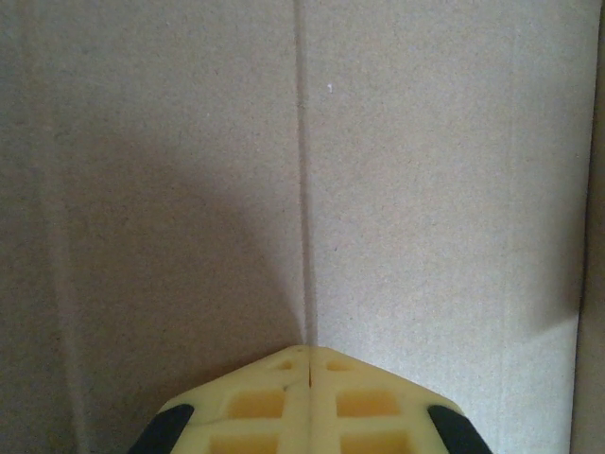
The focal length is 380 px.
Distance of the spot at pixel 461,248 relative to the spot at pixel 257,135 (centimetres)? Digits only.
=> 8.0
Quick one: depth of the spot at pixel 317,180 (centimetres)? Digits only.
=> 8.9
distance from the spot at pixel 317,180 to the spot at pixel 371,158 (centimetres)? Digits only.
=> 1.8
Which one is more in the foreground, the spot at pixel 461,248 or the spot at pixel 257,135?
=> spot at pixel 257,135
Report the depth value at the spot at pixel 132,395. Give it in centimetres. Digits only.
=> 7.3
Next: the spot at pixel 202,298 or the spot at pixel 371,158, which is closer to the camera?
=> spot at pixel 202,298
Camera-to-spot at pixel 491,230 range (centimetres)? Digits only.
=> 13.0
